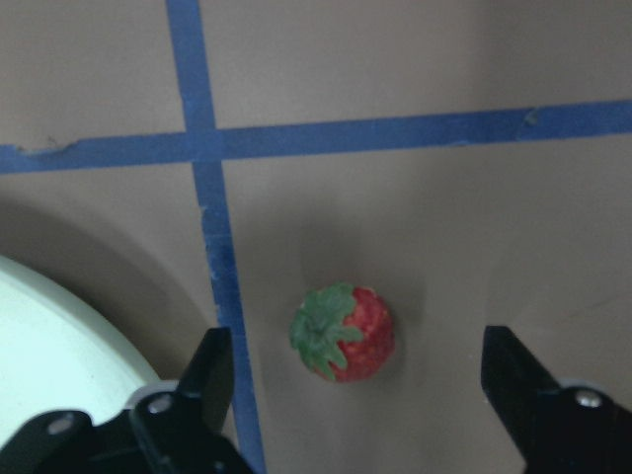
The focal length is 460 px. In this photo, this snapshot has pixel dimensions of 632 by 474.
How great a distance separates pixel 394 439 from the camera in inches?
7.11

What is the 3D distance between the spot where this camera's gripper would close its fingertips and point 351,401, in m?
0.03

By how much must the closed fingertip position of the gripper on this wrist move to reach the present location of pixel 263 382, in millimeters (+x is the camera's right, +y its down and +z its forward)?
(-34, 17, 16)

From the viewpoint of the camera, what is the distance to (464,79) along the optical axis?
133 millimetres

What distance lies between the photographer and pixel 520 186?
14.3 cm

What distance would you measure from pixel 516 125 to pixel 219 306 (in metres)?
0.11

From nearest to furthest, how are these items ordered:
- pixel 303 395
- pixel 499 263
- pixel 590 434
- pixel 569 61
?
pixel 590 434, pixel 569 61, pixel 499 263, pixel 303 395

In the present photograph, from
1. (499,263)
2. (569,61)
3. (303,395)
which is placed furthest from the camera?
(303,395)

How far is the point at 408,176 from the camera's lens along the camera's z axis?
0.14 meters

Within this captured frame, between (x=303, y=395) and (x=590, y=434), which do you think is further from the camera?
(x=303, y=395)

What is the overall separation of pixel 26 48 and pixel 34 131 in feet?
0.08

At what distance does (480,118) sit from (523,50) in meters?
0.02

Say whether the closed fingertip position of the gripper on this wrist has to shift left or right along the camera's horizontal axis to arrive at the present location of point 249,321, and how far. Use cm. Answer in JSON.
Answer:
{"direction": "left", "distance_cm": 3.8}

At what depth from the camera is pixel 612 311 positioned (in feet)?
0.51

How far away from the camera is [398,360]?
168 millimetres

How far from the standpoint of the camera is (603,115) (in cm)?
13.4

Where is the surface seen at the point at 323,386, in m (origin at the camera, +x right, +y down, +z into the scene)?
(0.000, 0.057, 0.174)

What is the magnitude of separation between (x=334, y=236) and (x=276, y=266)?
0.074 feet

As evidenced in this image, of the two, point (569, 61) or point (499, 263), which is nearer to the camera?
point (569, 61)

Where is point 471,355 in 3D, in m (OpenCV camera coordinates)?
(0.053, 0.043, 0.165)

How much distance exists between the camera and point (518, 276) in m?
0.15

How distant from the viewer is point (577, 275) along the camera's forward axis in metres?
0.15

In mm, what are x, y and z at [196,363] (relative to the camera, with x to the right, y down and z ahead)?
(-34, 34, 123)

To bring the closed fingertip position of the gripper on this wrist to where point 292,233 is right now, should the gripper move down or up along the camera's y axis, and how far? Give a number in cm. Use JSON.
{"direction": "up", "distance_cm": 3.9}

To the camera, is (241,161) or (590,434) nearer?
(590,434)

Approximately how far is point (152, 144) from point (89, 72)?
0.089ft

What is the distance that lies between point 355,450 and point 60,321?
0.12m
